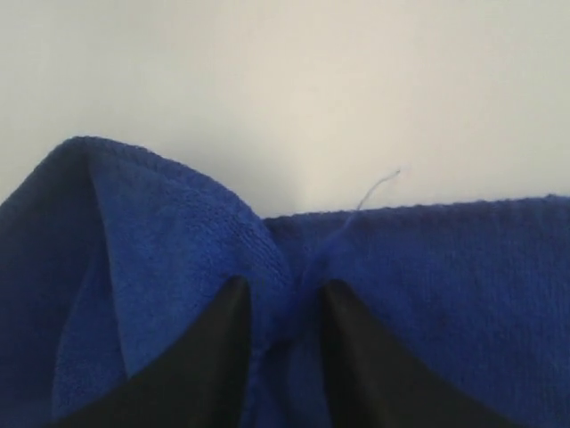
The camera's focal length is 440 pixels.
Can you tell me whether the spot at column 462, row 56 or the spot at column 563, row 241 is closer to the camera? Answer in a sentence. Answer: That would be the spot at column 563, row 241.
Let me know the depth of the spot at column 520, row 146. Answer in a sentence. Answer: It's roughly 11.0 cm from the lens.
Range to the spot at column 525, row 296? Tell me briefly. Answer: Maybe 10.0 cm.
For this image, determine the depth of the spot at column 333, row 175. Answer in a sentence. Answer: It's 13.6 cm away.
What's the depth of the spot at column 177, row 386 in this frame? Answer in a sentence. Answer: The depth is 6.8 cm.
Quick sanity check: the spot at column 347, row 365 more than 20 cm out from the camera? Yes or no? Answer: No.
